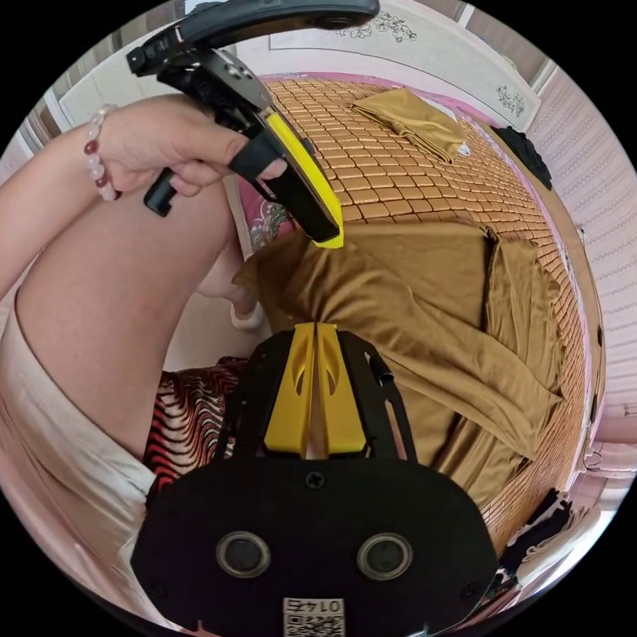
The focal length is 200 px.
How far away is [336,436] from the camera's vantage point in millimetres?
59

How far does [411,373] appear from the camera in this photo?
0.637ft

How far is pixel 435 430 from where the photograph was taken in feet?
0.590

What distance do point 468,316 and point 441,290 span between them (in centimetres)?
5.5

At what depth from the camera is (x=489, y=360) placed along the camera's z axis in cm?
20.3

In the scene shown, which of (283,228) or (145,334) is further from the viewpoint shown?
(283,228)

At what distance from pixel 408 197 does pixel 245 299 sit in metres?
0.466

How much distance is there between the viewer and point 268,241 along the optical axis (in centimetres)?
23.1

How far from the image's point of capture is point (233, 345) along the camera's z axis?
683 millimetres

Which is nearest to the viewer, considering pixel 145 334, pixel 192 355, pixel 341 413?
pixel 341 413

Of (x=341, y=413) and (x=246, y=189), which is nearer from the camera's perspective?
(x=341, y=413)

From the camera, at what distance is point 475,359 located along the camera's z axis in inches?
7.93

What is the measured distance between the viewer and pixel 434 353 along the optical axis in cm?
19.9

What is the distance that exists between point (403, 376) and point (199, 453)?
0.248 metres

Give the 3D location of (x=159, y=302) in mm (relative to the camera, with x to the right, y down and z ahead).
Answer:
(-158, -17, 159)

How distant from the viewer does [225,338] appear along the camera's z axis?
68.5 cm

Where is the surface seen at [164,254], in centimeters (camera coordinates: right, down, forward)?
(-14.7, -6.3, 15.1)

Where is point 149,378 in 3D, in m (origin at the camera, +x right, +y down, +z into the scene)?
(-0.174, 0.060, 0.152)

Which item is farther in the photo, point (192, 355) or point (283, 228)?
point (192, 355)

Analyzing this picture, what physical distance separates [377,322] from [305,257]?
0.102 metres

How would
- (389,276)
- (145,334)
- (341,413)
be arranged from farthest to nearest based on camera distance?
(389,276) > (145,334) > (341,413)

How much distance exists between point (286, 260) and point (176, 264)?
0.394 ft

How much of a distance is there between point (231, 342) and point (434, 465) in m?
0.697
